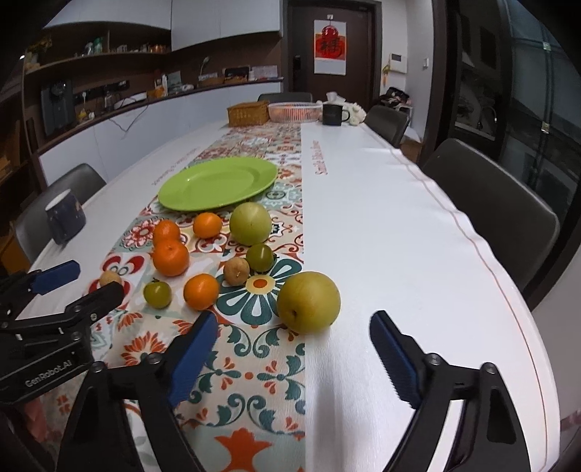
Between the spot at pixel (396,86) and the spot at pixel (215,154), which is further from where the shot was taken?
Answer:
The spot at pixel (396,86).
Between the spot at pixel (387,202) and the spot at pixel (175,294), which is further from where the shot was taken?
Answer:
The spot at pixel (387,202).
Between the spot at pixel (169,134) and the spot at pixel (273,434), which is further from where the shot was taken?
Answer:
The spot at pixel (169,134).
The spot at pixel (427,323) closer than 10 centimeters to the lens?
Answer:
No.
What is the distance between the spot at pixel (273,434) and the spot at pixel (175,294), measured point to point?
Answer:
About 16.1 centimeters.
